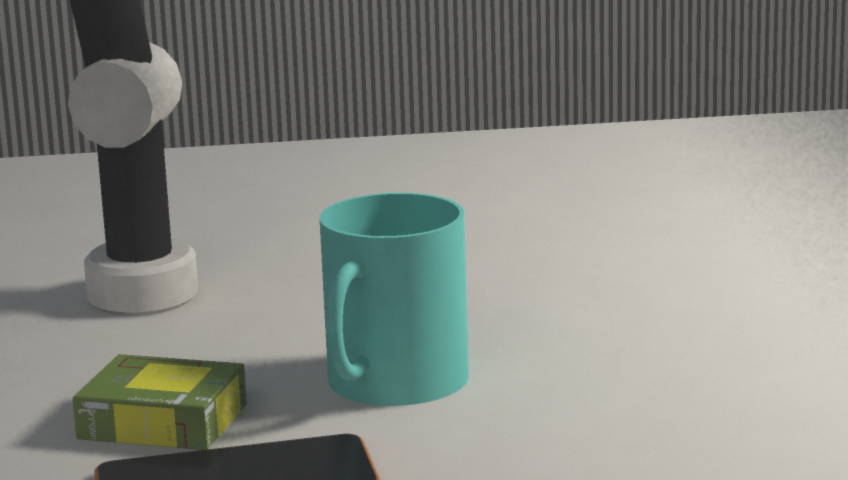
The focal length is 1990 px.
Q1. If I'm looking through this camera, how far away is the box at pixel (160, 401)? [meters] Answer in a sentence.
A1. The box at pixel (160, 401) lies at roughly 1.18 m from the camera.

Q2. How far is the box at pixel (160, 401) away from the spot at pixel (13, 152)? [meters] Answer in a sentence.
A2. A string stretched from the box at pixel (160, 401) to the spot at pixel (13, 152) would measure 2.19 m.

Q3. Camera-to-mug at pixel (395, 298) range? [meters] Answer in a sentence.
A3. The estimated depth of the mug at pixel (395, 298) from the camera is 1.21 m.

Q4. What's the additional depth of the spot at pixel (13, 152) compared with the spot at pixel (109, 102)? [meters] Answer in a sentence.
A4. Depth-wise, the spot at pixel (13, 152) exceeds the spot at pixel (109, 102) by 1.94 m.

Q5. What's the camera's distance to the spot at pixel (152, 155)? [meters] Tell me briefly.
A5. The spot at pixel (152, 155) sits 1.38 m from the camera.

